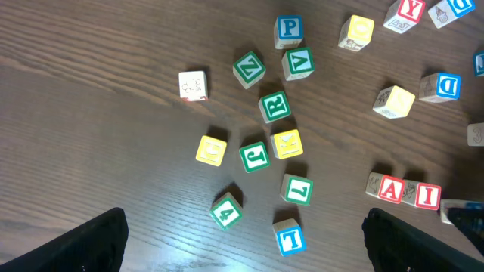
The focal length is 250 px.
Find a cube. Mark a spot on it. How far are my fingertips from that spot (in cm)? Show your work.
Where the fingertips would meet: at (241, 223), depth: about 9.5 cm
Cube: at (357, 29), depth: about 29.9 cm
Ahead = object depth - fingertip depth = 29.9 - 9.5 = 20.4 cm
Right of the fingertips: about 14.0 cm
Down from the fingertips: about -16.4 cm
Total distance = sqrt(ahead^2 + right^2 + down^2) = sqrt(20.4^2 + 14.0^2 + (-16.4)^2) = 29.7 cm
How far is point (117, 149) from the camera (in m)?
0.32
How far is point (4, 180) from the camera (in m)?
0.31
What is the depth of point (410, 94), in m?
0.30
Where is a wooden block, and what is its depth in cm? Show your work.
Pixel: (249, 68)
Edge pixels: (240, 58), (257, 81)
Size in pixels = sqrt((257 - 240)^2 + (81 - 58)^2) = 29 px
True size: about 3.3 cm
Depth = focal length * true size / size in pixels = 250 * 3.3 / 29 = 28.4 cm
